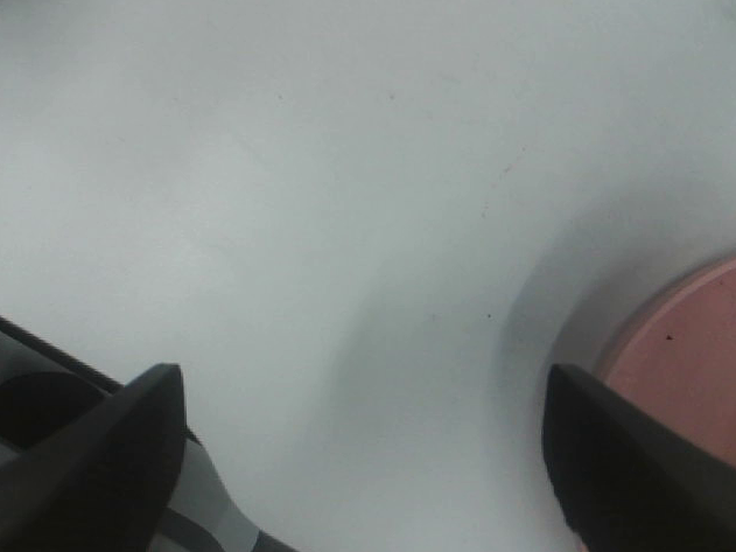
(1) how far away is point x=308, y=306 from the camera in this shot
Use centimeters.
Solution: Depth: 24.6 centimeters.
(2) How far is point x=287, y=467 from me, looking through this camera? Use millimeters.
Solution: Approximately 246 millimeters.
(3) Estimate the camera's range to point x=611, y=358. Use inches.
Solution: Its depth is about 9.8 inches.
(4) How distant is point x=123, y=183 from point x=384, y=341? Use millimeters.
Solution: It comes to 127 millimeters.
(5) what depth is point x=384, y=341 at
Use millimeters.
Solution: I'd estimate 247 millimeters.
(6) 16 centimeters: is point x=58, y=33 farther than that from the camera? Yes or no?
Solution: Yes
